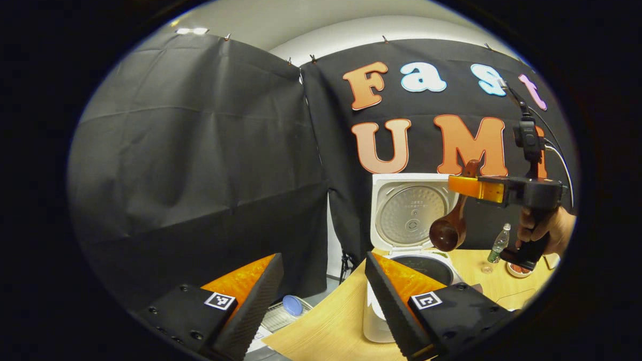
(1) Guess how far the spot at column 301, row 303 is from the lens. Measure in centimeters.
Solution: Approx. 89.8 cm.
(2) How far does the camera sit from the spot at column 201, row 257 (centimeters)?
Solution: Approx. 39.9 cm.
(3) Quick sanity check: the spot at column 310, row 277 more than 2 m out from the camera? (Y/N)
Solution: N.
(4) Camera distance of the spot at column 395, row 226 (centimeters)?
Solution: Approx. 42.2 cm.
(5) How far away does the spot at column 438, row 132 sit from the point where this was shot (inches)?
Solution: Approx. 24.2 in.
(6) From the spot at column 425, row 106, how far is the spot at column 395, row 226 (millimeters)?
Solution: Approx. 655 mm.
